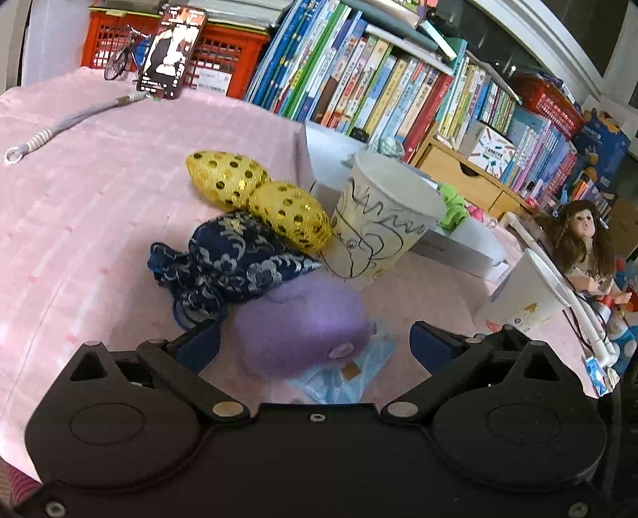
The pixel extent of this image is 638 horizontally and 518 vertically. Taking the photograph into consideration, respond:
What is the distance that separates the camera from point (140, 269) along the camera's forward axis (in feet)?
0.532

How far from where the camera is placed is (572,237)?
1.587 ft

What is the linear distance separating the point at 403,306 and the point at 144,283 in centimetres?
20.0

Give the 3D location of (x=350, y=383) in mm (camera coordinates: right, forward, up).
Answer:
(18, 152, -73)

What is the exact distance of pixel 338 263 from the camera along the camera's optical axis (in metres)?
0.220

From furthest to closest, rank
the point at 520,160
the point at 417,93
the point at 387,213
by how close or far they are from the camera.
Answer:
the point at 520,160 → the point at 417,93 → the point at 387,213

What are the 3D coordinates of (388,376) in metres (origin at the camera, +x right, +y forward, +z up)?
(0.048, 0.183, -0.084)

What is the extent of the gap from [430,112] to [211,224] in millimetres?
545

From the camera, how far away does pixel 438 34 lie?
17.67 inches

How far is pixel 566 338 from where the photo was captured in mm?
360

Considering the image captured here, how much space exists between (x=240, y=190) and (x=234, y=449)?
0.544ft

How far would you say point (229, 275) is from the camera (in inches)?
6.21

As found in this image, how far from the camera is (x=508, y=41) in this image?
60.1 centimetres

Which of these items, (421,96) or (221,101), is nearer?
(221,101)

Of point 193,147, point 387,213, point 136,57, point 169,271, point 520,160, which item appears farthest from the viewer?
point 520,160

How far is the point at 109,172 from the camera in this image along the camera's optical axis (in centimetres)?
21.1

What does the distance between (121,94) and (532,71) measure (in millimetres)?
964

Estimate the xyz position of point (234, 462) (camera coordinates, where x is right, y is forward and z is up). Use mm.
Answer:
(-15, 43, -39)

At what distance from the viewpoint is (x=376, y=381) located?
0.578 feet

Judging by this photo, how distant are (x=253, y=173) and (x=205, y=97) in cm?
35.8

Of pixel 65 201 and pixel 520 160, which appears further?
pixel 520 160

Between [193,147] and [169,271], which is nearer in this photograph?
[169,271]

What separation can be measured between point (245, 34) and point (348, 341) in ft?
1.638
